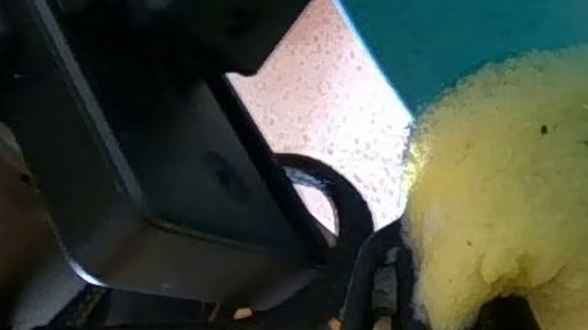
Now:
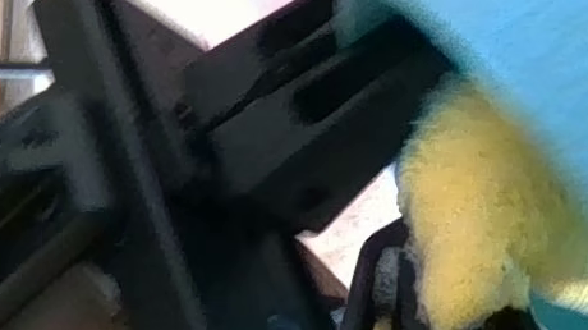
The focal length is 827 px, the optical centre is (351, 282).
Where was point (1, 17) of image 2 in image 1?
out of view
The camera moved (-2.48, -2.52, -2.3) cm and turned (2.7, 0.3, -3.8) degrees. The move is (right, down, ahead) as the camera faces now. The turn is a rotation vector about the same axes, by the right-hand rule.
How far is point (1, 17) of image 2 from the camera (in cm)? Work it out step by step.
In image 1: out of view, so can't triangulate
Depth by eye ~ 105.9 cm
